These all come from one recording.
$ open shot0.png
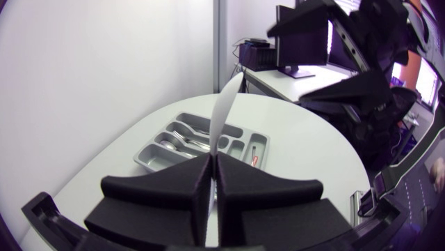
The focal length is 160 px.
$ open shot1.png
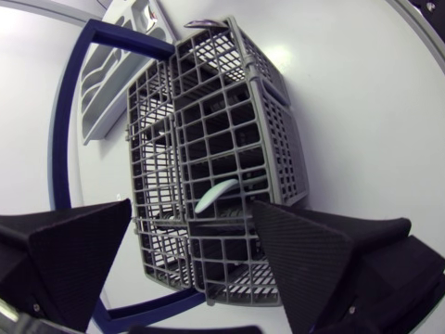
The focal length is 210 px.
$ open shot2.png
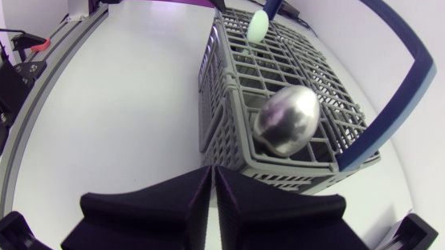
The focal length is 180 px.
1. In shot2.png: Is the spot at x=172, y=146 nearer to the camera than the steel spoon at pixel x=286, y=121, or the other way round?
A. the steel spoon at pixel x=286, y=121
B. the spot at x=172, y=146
A
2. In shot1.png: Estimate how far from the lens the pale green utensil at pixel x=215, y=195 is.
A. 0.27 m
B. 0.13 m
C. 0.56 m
B
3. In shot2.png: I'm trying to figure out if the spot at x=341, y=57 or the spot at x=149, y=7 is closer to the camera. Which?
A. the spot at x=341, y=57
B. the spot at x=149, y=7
B
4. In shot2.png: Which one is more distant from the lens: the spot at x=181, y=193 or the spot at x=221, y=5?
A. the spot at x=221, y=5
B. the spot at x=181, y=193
A
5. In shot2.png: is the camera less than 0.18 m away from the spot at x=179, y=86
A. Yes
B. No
B
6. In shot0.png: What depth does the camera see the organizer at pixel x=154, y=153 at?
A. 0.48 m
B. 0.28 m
A
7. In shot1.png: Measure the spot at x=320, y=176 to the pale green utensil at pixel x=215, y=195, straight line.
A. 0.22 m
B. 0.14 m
B
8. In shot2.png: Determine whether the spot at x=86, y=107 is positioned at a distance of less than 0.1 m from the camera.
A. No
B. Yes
A
